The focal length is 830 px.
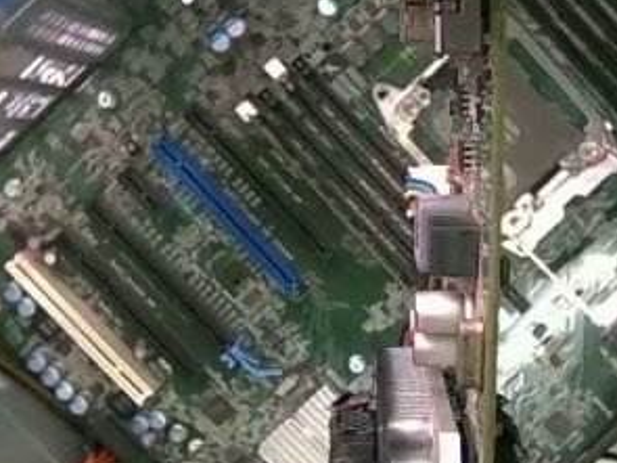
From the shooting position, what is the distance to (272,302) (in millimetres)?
380

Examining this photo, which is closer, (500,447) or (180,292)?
(500,447)

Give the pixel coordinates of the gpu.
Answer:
(486, 200)

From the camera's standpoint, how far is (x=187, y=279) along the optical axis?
1.251 ft

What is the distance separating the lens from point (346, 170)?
37.1 cm

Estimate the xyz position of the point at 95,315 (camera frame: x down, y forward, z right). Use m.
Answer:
(0.037, 0.386, -0.096)

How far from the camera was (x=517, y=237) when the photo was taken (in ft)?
1.185

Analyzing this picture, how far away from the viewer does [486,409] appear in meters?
0.118

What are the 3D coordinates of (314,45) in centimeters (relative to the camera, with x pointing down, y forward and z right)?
(-8.3, 36.6, 0.3)

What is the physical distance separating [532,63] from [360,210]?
0.333 feet

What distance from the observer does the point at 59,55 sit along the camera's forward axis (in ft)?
1.069

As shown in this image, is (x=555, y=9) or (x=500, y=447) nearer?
(x=500, y=447)

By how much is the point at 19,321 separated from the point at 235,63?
0.153m

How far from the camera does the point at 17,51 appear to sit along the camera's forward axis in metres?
0.292

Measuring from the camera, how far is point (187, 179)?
0.367 meters

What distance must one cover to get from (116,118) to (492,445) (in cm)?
29.4

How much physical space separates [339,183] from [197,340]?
97 millimetres

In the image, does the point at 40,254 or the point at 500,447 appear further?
the point at 40,254
